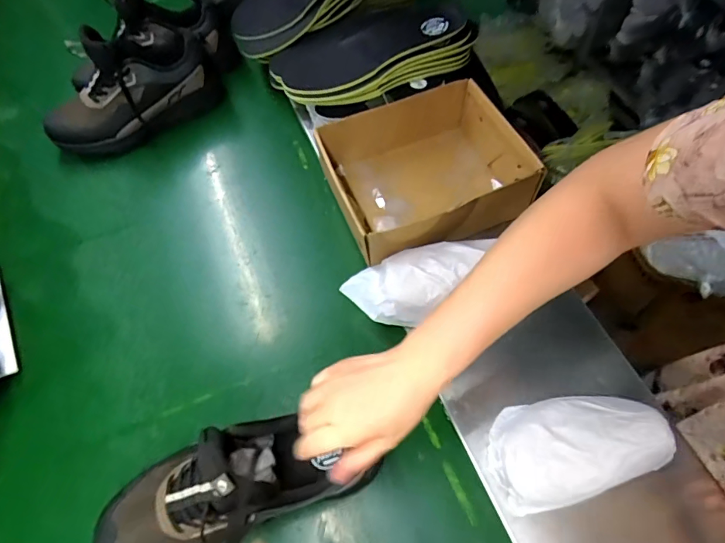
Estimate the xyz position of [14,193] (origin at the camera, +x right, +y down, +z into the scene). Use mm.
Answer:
(-603, -136, 791)

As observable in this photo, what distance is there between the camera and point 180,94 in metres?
0.80

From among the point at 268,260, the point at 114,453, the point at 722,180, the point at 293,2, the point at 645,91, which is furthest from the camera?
the point at 645,91

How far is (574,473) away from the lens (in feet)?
1.48

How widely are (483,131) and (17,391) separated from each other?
75.5 centimetres

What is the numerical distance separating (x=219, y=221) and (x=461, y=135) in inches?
16.75

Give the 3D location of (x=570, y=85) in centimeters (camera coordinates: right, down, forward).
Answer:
(69.4, -62.0, 149.0)

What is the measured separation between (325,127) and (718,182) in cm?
51.2

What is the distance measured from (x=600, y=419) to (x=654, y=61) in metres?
1.34

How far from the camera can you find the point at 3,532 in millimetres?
528

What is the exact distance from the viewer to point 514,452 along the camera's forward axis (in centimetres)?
48.2

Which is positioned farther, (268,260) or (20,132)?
(20,132)

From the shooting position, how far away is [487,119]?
671mm

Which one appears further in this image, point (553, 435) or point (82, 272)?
point (82, 272)

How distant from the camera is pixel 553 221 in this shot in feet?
1.14

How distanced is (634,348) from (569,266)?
35.15 inches

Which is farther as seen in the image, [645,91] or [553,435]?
[645,91]

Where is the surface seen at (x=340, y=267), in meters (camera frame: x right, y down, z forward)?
(-0.033, -0.006, 0.701)

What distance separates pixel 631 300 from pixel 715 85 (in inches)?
26.59

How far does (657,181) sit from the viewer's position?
293mm

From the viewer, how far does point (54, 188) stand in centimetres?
79.3

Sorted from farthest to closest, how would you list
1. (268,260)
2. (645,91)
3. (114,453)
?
1. (645,91)
2. (268,260)
3. (114,453)

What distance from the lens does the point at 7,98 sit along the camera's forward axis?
3.115ft
